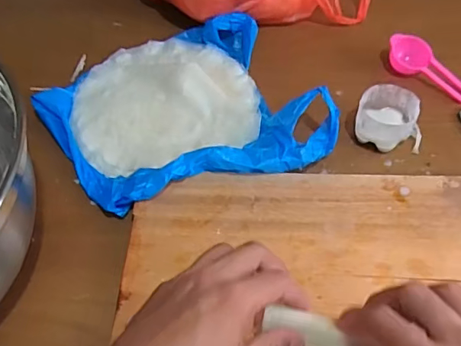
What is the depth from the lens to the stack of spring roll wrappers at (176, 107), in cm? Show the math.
Edges: (71, 130), (255, 83)
Real size parallel to the image plane ~ 21.7 cm
Size in the image = sqrt((255 - 71)**2 + (130 - 83)**2) = 190 px
Focal length ~ 480 px
Distance = focal length * real size / size in the image = 480 * 21.7 / 190 = 54.8 cm
